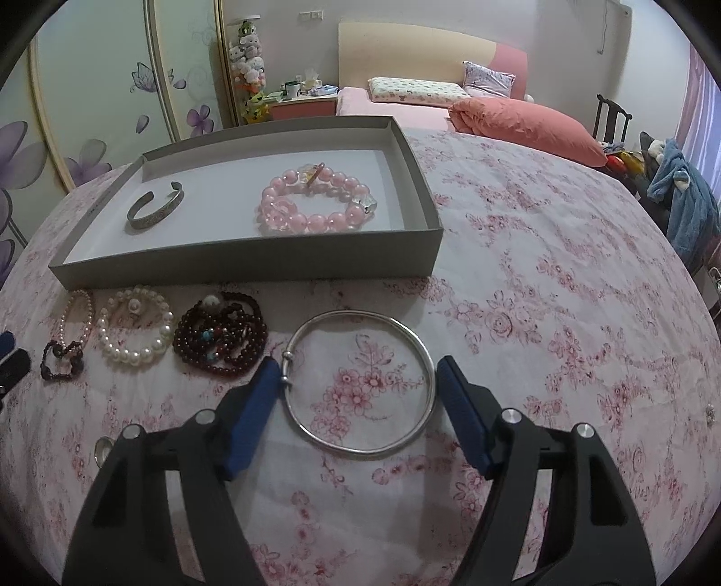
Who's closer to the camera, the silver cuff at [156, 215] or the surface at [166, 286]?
The surface at [166, 286]

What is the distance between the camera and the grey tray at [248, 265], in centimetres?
14.1 centimeters

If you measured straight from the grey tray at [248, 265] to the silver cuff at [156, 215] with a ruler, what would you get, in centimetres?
14.3 centimeters

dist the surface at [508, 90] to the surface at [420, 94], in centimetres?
84.0 centimeters

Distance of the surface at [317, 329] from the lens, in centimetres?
13.7 centimeters

